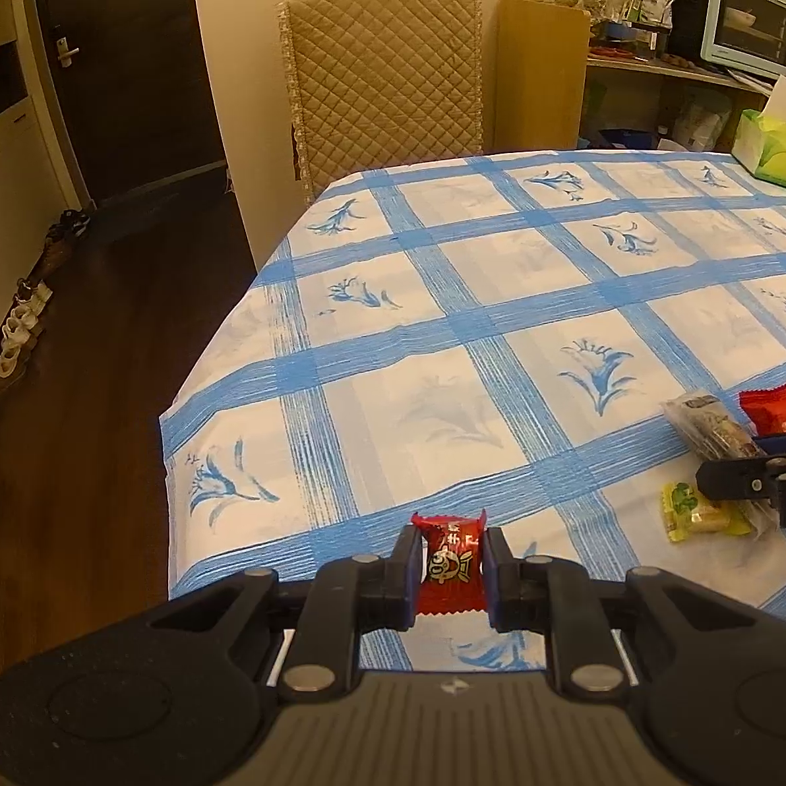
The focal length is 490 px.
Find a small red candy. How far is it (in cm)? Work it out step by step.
Pixel: (450, 568)
Edge pixels: (448, 515), (453, 613)
Size in the image = √((453 - 448)² + (613 - 515)²) = 98 px
Actual size ≈ 3.0 cm
Depth = focal length × actual size / size in the image = 490 × 3.0 / 98 = 15.0 cm
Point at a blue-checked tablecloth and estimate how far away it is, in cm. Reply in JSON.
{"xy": [533, 297], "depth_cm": 32.7}
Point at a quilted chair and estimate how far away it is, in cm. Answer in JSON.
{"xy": [388, 86], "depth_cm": 87.2}
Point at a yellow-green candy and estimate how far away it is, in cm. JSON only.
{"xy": [697, 521], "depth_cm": 21.3}
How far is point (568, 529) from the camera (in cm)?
22.1
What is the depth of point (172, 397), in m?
1.246
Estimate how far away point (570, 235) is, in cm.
38.2
